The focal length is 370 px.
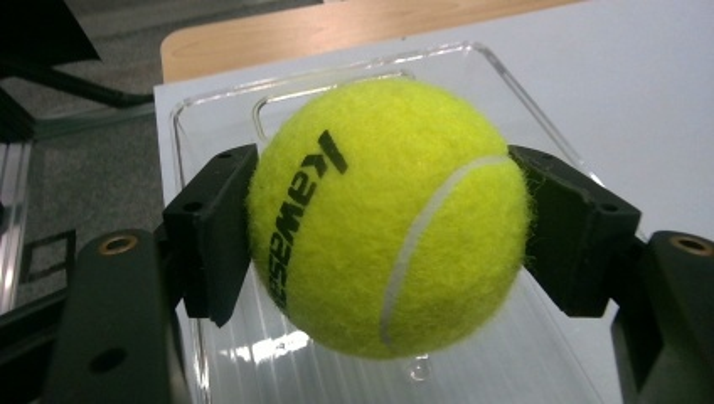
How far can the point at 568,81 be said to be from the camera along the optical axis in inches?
11.12

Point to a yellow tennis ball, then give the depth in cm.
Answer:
[379,219], 7.1 cm

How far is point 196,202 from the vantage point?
79 mm

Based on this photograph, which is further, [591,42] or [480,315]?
[591,42]

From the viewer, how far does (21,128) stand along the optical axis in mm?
1052

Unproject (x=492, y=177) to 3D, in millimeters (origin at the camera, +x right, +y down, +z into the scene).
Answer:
(29, -5, 77)

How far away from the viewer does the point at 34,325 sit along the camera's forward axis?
6.5 centimetres

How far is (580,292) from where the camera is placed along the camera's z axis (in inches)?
3.22

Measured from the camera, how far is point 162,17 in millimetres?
1402

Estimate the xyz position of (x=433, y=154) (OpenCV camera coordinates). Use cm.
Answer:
(1.6, -0.9, 7.3)

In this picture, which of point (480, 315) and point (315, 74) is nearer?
point (480, 315)

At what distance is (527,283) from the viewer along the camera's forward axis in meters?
0.194

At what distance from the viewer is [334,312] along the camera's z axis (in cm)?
8.0

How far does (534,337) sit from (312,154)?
0.161 meters

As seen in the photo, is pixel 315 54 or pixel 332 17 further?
pixel 332 17

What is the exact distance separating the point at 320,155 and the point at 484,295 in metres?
0.047

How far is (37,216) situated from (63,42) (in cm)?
47.2

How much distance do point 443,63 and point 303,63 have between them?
0.445 feet

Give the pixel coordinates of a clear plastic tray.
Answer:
(209,101)
